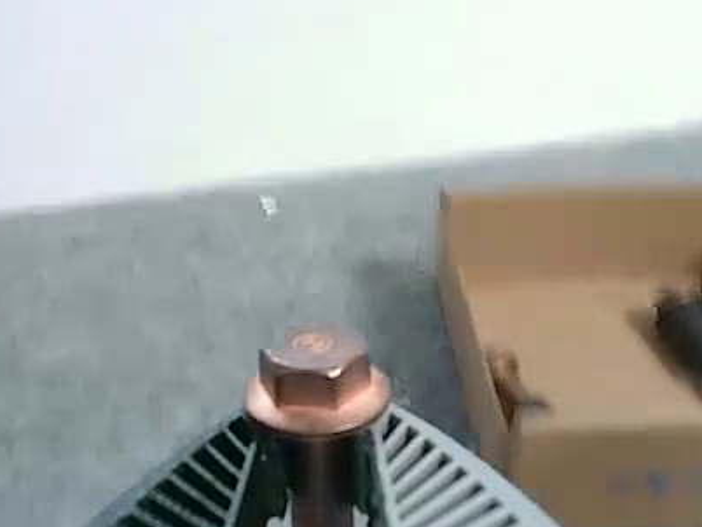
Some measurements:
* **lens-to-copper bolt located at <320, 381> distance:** 11.1 cm
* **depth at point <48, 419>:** 30.6 cm
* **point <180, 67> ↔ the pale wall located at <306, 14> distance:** 7.5 cm
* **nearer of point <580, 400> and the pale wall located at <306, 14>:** point <580, 400>
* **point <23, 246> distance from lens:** 42.0 cm
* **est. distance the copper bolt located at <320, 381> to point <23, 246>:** 35.4 cm
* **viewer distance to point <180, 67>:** 43.8 cm
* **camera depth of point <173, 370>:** 33.2 cm
